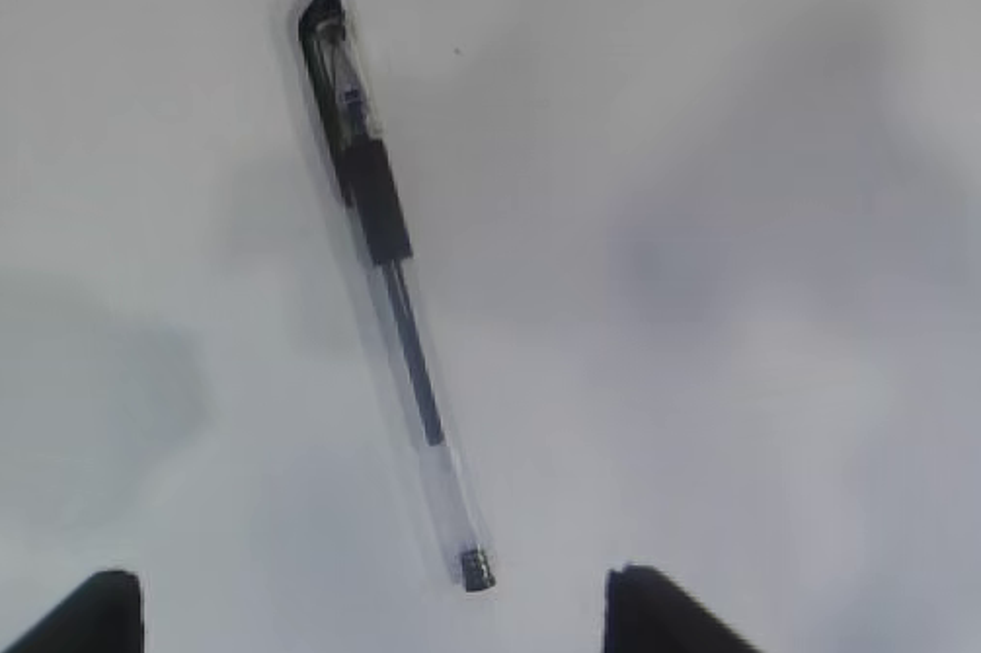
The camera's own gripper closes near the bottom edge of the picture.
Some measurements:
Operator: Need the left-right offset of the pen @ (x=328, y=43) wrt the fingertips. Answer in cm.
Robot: left 1.1 centimeters
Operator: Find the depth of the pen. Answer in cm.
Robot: 23.3 centimeters
